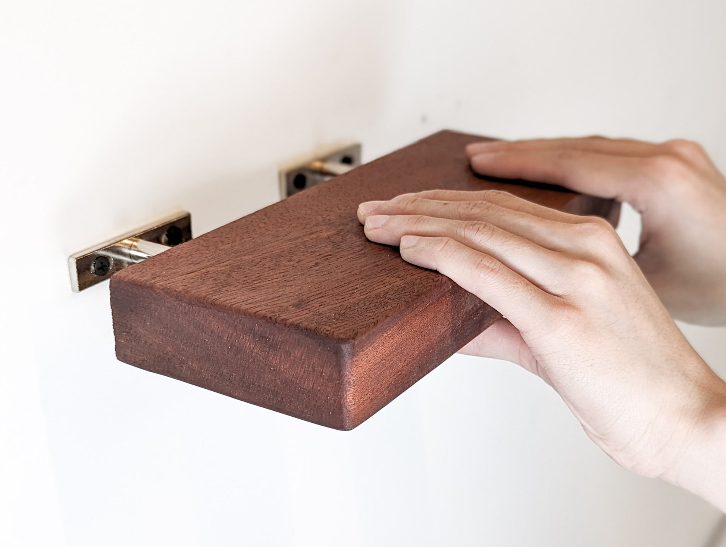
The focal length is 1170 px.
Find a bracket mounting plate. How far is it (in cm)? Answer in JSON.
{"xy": [112, 261], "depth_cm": 46.3}
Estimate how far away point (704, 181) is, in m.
0.607
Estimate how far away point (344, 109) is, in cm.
58.5
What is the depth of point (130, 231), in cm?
46.8
